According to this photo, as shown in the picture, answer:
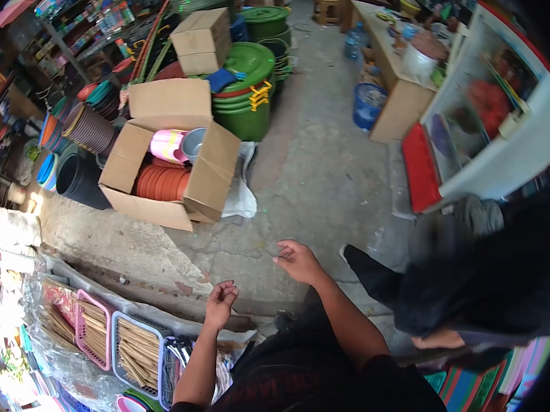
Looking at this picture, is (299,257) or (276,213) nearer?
(299,257)

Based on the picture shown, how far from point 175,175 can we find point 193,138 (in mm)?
244

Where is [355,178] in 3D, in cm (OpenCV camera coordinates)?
(57.3, -19.6, 142.8)

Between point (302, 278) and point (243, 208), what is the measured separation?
97.7 cm

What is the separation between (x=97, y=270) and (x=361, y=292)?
6.637 ft

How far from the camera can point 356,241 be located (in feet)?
4.24

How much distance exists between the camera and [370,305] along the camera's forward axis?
1208 mm

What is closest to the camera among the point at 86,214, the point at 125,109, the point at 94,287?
the point at 94,287

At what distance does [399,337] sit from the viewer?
108.0 cm

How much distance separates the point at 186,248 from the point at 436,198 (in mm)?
1600

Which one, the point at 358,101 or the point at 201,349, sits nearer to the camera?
the point at 201,349

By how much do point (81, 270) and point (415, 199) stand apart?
2.61m

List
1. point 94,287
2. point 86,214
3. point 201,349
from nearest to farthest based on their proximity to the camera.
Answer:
point 201,349, point 94,287, point 86,214

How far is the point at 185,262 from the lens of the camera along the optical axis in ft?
4.21

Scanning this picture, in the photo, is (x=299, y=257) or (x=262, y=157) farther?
(x=262, y=157)

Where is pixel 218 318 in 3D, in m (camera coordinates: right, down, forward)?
(-0.122, 0.253, 0.413)

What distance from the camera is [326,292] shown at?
39.8cm

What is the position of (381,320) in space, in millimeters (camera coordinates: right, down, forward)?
(736, 760, 1144)

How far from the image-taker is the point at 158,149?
109.0 centimetres

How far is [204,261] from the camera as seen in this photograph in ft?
4.23

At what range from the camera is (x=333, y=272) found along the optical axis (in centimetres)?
122.0

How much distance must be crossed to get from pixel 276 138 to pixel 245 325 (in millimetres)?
1303

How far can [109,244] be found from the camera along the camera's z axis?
132.3 cm
